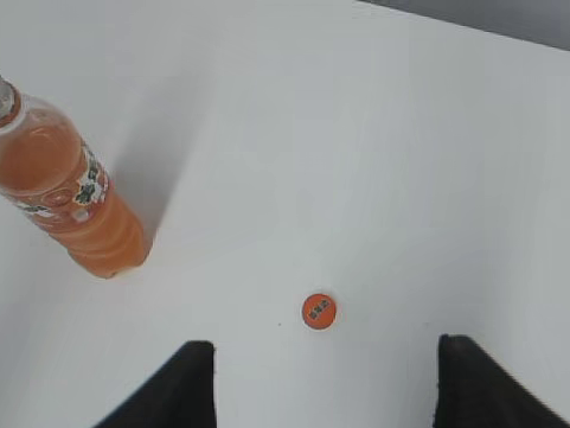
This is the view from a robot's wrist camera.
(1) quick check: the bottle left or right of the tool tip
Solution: left
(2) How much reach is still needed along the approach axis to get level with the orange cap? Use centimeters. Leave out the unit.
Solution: 33.3
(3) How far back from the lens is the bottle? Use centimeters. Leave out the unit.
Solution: 33.2
